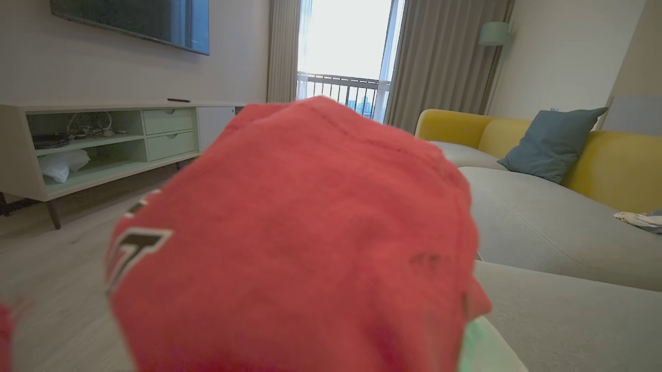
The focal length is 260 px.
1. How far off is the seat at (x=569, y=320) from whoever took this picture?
0.34 metres.
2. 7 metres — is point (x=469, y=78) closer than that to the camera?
Yes.
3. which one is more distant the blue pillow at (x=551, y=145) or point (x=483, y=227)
The blue pillow at (x=551, y=145).
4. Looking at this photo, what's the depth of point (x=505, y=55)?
2.94 metres.
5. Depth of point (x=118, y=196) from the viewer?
1.38 metres.
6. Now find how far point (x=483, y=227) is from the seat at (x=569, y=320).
0.74 metres.
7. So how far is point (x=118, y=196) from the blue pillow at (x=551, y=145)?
2.37 metres.
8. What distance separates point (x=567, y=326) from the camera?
0.33 metres.
